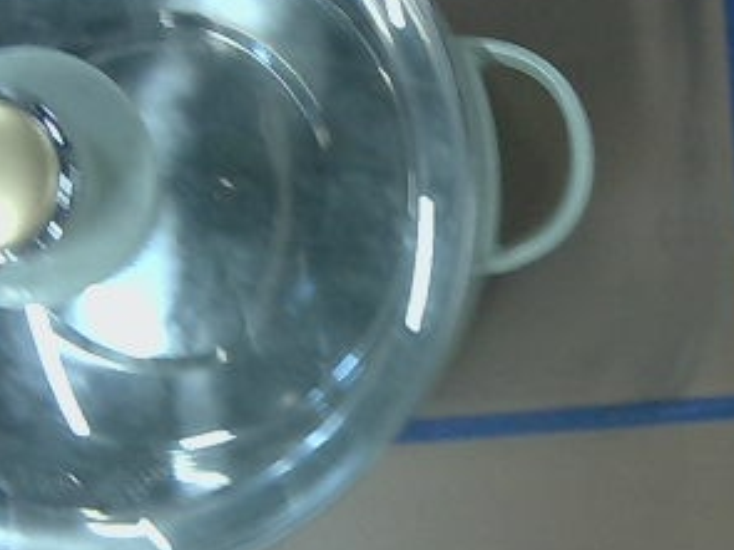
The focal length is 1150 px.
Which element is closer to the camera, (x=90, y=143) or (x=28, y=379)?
(x=90, y=143)

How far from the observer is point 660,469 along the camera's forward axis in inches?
18.97

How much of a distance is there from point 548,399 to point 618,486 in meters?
0.048

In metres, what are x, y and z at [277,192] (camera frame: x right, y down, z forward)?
(-0.032, -0.029, 0.416)

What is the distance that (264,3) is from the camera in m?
0.405

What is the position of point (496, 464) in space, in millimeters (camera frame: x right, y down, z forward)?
(55, 81, 490)

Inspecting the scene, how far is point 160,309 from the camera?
418 mm

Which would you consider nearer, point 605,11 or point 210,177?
point 210,177

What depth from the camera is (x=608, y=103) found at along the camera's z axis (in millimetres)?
471

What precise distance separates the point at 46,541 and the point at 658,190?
26.9cm

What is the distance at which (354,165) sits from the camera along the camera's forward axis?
40.5 centimetres

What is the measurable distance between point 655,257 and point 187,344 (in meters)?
0.195

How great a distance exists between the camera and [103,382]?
423 millimetres

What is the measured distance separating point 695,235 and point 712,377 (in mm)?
61

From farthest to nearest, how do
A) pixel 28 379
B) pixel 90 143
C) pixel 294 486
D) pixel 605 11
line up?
pixel 605 11
pixel 28 379
pixel 294 486
pixel 90 143

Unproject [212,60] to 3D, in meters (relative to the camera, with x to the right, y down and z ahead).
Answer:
(-0.055, -0.077, 0.417)

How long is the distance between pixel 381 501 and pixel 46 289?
20.0 cm

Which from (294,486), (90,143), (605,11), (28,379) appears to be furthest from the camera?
(605,11)

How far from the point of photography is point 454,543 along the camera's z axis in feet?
1.623

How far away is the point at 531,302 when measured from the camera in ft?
1.582

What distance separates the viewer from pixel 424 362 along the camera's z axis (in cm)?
38.4

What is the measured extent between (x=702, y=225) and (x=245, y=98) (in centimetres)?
19.7

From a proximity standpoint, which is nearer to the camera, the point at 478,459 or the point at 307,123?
the point at 307,123
